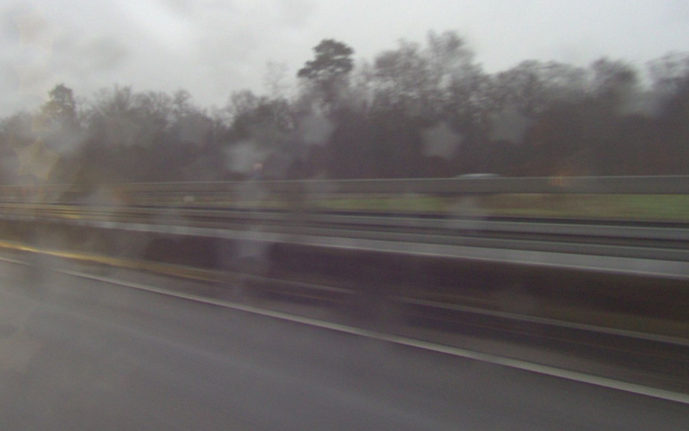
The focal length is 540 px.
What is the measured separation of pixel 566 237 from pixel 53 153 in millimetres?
67946

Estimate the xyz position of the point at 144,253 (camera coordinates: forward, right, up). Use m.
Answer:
(9.32, -3.56, -0.66)

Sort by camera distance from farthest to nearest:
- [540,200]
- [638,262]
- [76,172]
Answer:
[76,172] → [540,200] → [638,262]

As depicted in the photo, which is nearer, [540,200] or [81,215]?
[540,200]

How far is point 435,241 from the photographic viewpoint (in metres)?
6.96

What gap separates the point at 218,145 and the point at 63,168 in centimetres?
2315

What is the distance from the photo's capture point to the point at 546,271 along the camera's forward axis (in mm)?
6410

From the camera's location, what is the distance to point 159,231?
36.8 ft

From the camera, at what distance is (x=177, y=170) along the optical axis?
57407 millimetres

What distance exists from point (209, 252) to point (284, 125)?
4729cm

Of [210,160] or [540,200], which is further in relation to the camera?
[210,160]

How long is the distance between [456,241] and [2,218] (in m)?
14.6

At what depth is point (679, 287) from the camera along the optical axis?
5910mm

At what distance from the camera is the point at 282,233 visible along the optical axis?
8365 mm

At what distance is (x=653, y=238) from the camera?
5801 mm

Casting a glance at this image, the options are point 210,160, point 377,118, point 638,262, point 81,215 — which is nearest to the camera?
point 638,262

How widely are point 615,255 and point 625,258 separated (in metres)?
0.17

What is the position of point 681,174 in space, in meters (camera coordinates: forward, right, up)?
(5.74, 3.30, 0.41)

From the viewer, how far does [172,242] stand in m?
11.1

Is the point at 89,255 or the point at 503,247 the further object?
the point at 89,255

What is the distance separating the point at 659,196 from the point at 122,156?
55683mm

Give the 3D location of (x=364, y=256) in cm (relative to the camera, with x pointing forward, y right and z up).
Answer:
(816, 27, -59)

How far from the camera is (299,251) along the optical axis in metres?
9.29
